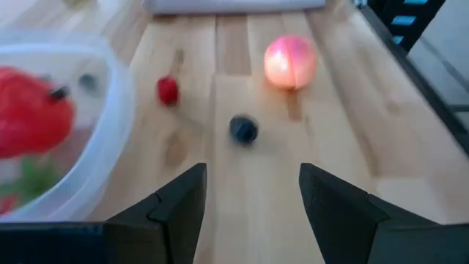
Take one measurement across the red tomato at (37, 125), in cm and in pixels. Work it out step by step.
Real span ≈ 5.2 cm
Opposite edges: (37, 78), (37, 152)
Span in pixels = 152 - 78 = 74 px
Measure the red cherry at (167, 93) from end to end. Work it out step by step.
Real span ≈ 2.6 cm
Opposite edges: (166, 76), (169, 105)
Span in pixels = √((169 - 166)² + (105 - 76)²) = 29 px
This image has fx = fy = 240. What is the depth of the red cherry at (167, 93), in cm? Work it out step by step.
Distance from the camera = focal length × real span / span in pixels = 240 × 2.6 / 29 = 21.5 cm
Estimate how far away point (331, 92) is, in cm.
24.3
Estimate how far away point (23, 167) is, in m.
0.164
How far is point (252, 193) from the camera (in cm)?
16.7
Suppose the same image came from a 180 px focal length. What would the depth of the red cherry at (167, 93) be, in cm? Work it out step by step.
Distance from the camera = focal length × real span / span in pixels = 180 × 2.6 / 29 = 16.1 cm
